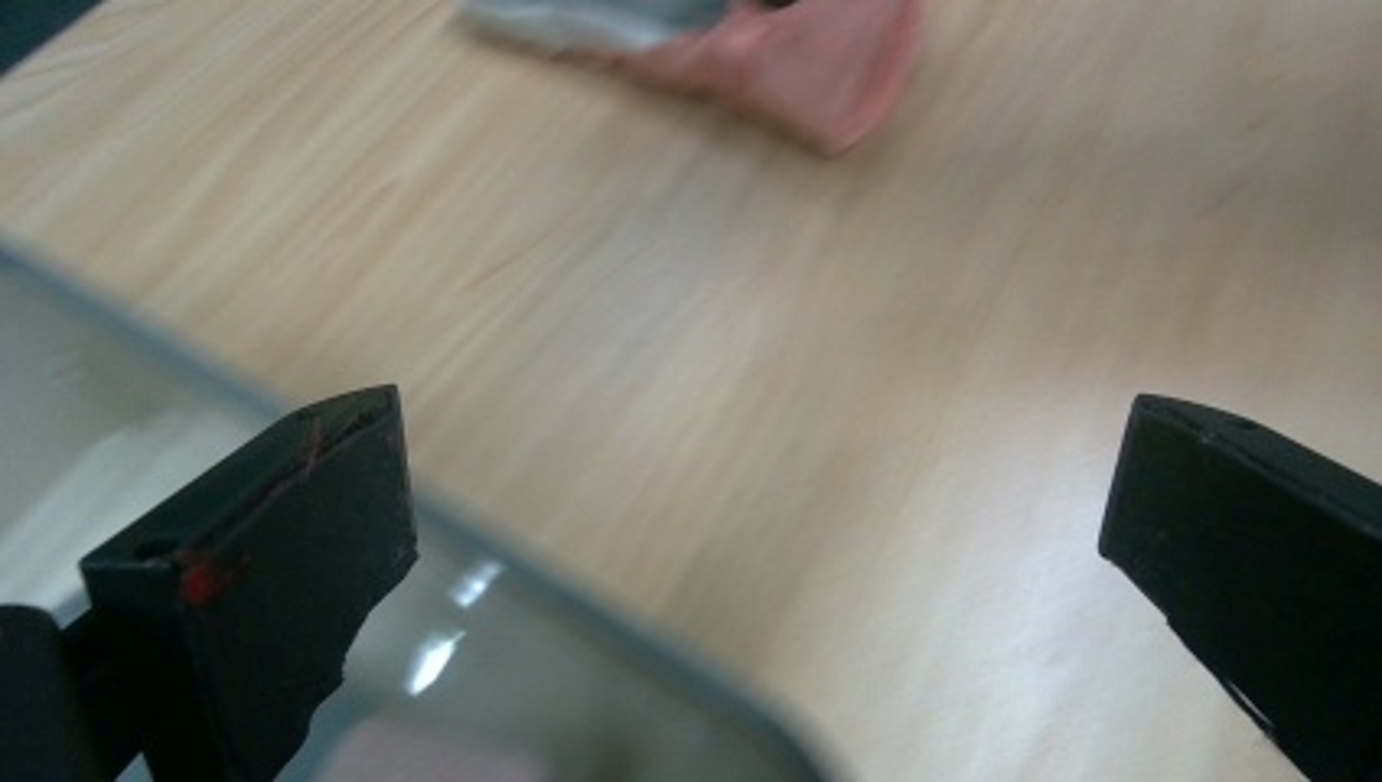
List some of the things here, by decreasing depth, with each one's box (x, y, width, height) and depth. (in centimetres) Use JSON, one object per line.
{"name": "pink cloth", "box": [596, 0, 326, 153], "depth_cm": 25.2}
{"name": "clear plastic container", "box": [0, 248, 821, 534], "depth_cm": 20.6}

